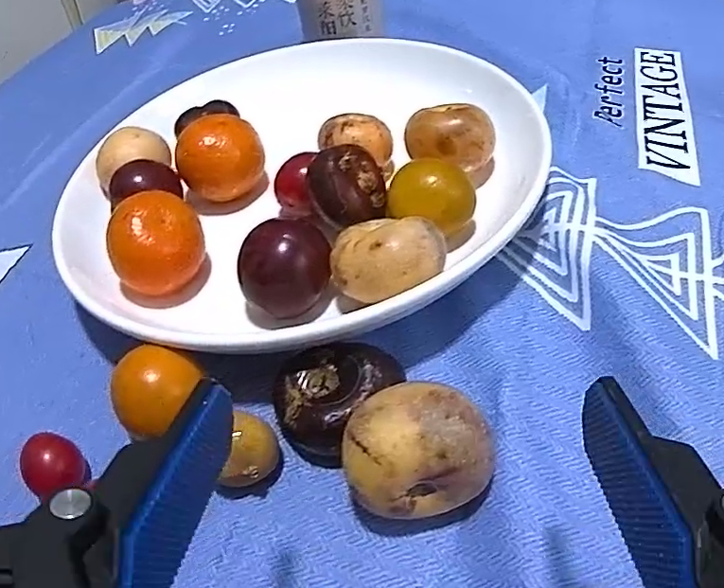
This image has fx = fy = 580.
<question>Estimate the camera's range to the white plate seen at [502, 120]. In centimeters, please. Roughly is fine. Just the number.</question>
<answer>29</answer>
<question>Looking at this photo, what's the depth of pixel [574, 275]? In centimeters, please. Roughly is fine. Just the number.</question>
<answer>24</answer>
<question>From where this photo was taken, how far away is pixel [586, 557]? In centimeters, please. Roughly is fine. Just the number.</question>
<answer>16</answer>
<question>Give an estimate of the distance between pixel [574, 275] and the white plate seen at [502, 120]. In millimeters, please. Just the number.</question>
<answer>100</answer>
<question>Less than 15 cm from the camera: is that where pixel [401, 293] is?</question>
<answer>No</answer>
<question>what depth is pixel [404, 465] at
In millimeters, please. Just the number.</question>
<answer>159</answer>
